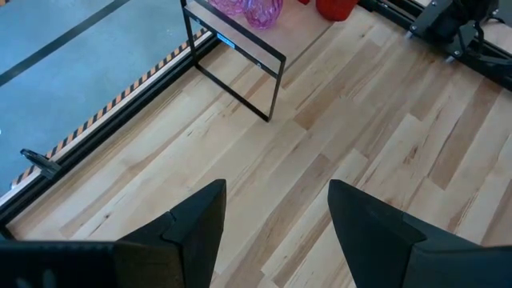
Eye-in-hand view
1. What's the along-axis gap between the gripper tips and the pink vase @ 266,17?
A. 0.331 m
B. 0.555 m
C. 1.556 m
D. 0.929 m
A
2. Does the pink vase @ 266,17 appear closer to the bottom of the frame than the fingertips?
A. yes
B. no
B
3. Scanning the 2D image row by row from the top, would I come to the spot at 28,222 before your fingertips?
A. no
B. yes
A
